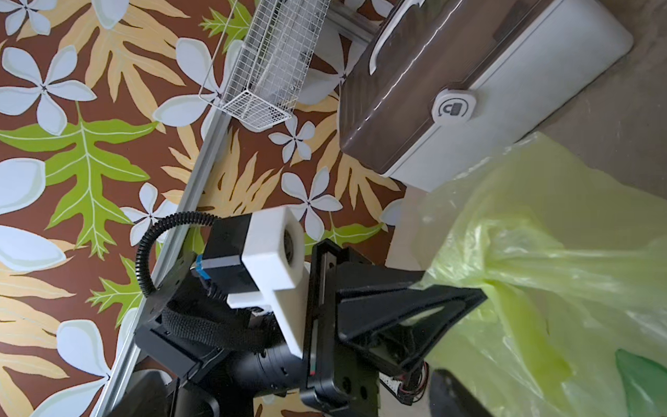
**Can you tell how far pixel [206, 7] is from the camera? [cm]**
63.7 cm.

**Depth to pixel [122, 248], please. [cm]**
57.8 cm.

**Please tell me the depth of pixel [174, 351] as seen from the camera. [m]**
0.251 m.

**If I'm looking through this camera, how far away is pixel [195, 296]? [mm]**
239 mm.

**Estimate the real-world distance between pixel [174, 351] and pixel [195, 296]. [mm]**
47 mm.

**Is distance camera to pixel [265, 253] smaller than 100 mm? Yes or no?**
No.

